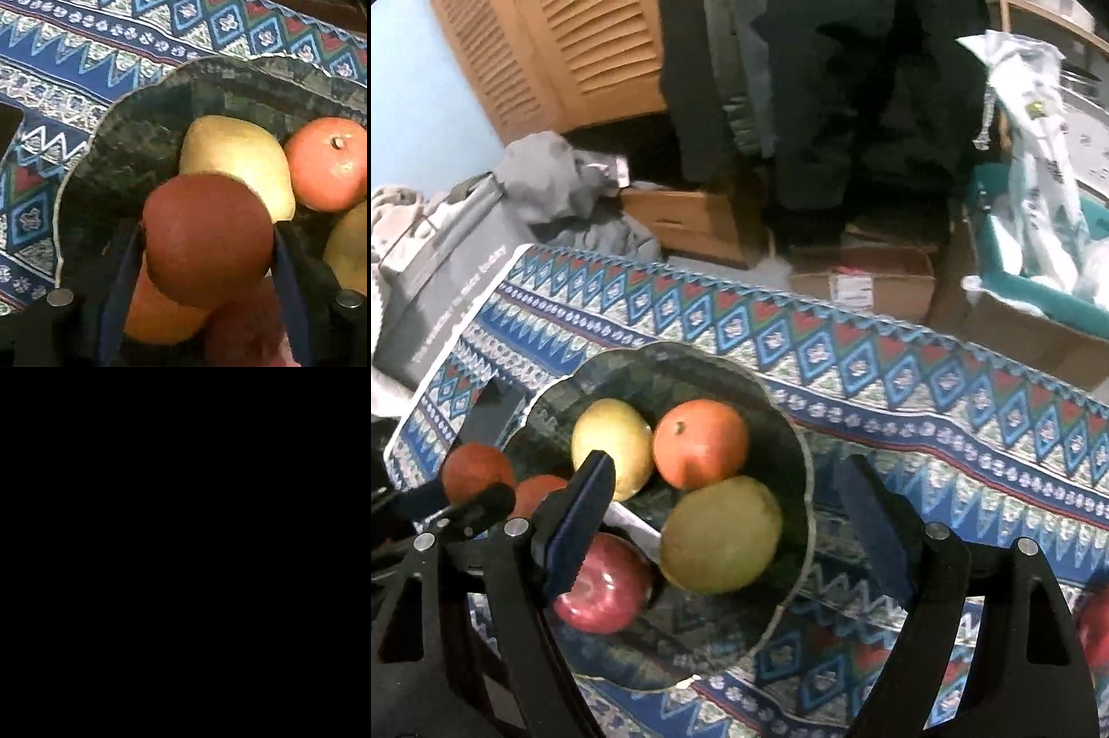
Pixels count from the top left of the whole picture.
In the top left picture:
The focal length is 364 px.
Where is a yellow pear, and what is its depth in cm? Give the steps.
Position in the image: (236, 159)
Edges: (186, 132), (291, 186)
Size in the image = √((291 - 186)² + (186 - 132)²) = 118 px
True size ≈ 6.8 cm
Distance from the camera = focal length × true size / size in the image = 364 × 6.8 / 118 = 21.0 cm
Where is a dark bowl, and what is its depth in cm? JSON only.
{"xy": [100, 162], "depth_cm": 21.0}
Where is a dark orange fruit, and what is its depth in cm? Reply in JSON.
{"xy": [210, 239], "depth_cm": 9.6}
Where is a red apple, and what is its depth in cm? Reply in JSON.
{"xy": [256, 357], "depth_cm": 13.9}
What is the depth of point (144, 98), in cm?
22.6
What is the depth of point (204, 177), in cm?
10.8
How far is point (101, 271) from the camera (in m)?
0.084
